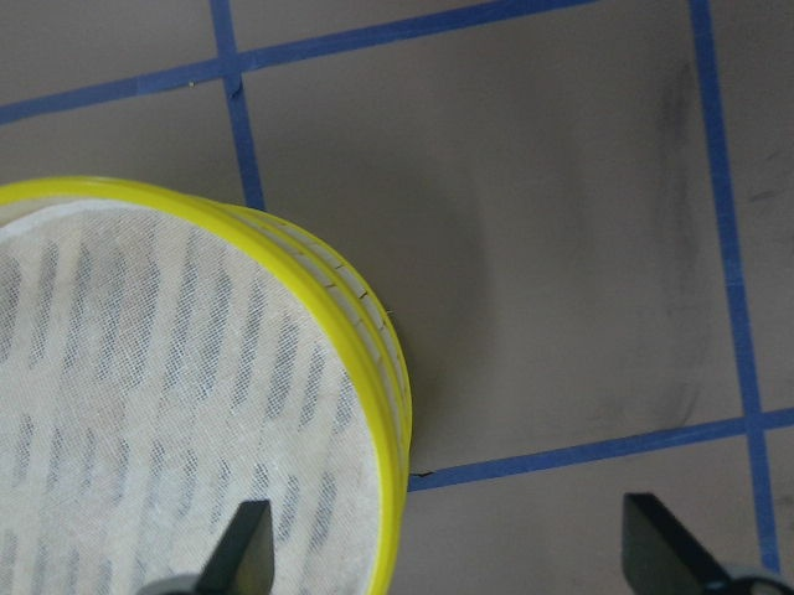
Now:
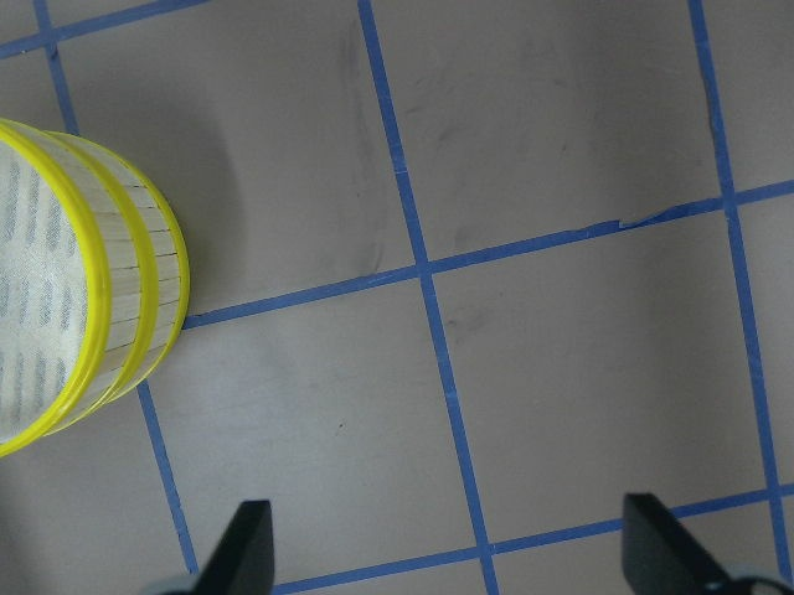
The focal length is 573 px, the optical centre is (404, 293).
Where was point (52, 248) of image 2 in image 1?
[276, 417]
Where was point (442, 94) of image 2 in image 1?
out of view
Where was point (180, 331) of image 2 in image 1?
hidden
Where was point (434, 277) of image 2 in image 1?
[769, 434]
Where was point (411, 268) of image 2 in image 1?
[736, 421]
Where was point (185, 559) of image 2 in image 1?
out of view
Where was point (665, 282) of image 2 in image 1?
out of view
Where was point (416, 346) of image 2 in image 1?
[732, 531]
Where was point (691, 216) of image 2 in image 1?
out of view
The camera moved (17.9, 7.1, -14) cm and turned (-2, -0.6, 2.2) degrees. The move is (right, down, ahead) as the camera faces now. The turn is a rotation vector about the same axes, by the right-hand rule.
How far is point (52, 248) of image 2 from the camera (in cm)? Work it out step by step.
Match in image 1: (276, 417)
Lens distortion: small
Corrected for the turn = (276, 417) rotated by (2, 0.6, -2.2) degrees = (288, 401)
Parallax in x = 288 - 52 = 236 px
Pixels from centre = 288 - 404 = -116 px
Depth = (focal length * move right - pixels from centre * move ahead) / parallax = (573 * 17.9 - (-116) * (-14)) / 236 = (10256.7 - 1624) / 236 = 8632.7 / 236 = 36.6 cm
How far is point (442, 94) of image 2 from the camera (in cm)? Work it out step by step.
Match in image 1: out of view, so can't triangulate
Estimated depth ≈ 43.0 cm
